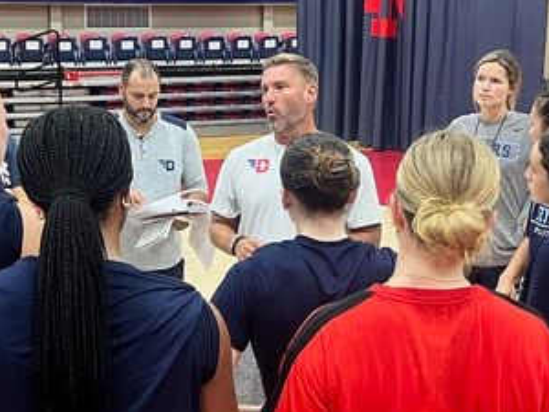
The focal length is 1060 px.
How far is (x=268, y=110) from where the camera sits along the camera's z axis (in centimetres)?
379

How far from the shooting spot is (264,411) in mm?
2237

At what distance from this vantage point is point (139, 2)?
16282mm

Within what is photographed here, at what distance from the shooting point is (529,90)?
10.2m

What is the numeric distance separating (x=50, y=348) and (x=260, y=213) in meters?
2.11

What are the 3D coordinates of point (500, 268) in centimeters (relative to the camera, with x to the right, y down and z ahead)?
(92, 26, 441)

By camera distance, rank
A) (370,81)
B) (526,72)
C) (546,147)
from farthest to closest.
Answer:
(370,81)
(526,72)
(546,147)

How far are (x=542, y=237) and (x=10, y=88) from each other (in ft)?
40.6

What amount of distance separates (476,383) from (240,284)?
2.47ft

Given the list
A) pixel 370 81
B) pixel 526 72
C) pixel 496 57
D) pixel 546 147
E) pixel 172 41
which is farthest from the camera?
pixel 172 41

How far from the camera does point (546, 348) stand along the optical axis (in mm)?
1723

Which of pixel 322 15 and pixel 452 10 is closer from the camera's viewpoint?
pixel 452 10

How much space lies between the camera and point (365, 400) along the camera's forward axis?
1671 mm

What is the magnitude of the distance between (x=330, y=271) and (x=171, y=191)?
2191 mm

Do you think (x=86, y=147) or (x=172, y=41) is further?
(x=172, y=41)

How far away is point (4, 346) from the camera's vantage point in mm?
1628

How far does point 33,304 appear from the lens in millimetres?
1633

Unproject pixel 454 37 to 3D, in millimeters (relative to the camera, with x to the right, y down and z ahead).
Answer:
(1879, -1754, 11467)

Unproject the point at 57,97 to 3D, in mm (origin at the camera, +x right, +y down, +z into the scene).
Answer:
(-2983, -1481, 14548)

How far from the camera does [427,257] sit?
172 cm

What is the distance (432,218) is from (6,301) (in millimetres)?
687

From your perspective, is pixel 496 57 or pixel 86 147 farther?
pixel 496 57

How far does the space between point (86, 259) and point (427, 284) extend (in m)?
0.54
